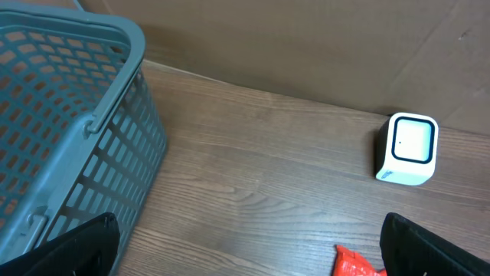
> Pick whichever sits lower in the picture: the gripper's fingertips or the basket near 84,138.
The gripper's fingertips.
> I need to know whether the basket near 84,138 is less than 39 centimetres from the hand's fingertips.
Yes.
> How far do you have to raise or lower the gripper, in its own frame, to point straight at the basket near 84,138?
4.6 centimetres down.
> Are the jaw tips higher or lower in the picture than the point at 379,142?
Lower.
